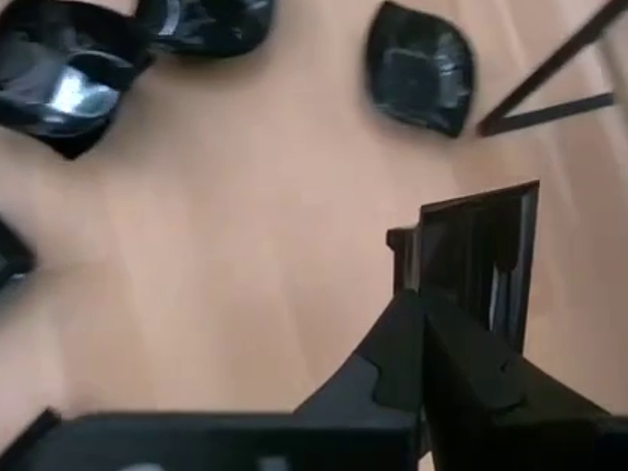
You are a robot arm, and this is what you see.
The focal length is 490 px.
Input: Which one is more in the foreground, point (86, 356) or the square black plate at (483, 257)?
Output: The square black plate at (483, 257)
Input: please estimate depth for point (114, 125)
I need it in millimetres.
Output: 345 mm
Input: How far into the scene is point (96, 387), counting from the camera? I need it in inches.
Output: 12.4 in
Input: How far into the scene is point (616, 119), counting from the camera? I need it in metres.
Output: 0.378 m
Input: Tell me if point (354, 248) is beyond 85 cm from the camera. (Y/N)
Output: N
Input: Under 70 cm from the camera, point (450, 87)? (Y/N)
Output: Y
